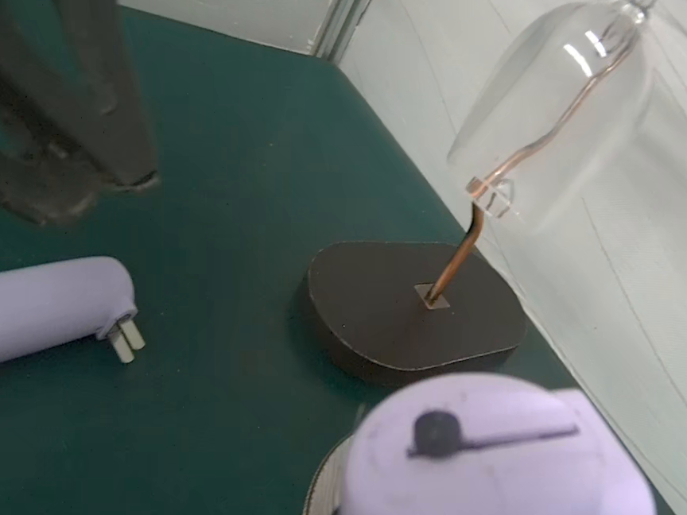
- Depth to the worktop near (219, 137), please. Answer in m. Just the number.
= 0.509
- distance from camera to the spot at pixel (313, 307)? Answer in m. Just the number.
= 0.386
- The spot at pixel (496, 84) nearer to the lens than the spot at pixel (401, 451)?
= No
